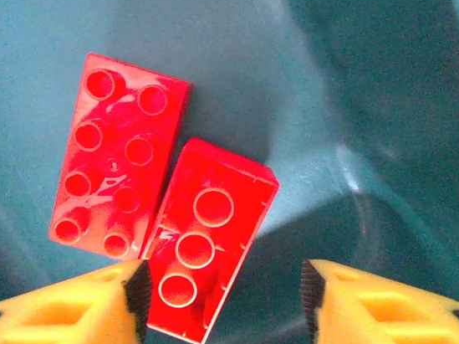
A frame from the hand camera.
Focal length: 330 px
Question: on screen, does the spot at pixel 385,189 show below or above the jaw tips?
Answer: above

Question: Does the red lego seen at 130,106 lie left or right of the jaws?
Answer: left

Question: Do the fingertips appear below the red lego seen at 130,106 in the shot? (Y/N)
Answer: Y

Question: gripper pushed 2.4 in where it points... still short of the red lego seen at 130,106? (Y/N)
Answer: N

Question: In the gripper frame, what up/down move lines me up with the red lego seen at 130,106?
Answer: up 1.6 in

